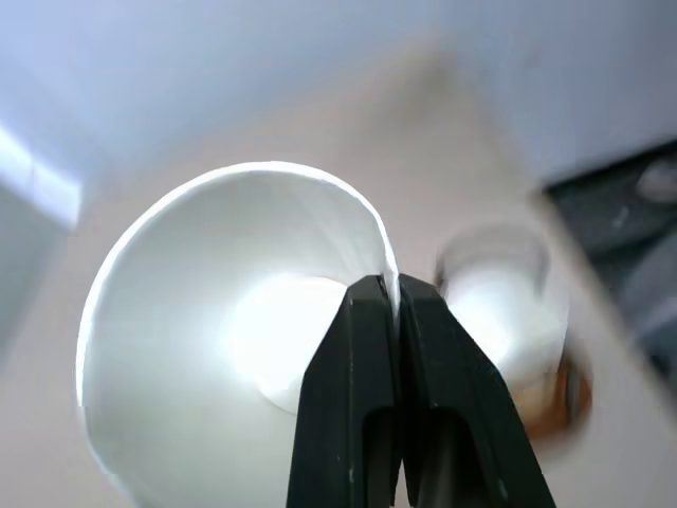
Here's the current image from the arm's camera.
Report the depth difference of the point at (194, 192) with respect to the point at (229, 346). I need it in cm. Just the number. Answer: -4.5
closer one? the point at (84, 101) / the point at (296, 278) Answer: point at (296, 278)
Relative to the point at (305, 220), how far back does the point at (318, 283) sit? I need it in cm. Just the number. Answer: 2.4
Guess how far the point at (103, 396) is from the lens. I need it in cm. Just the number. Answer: 9.2
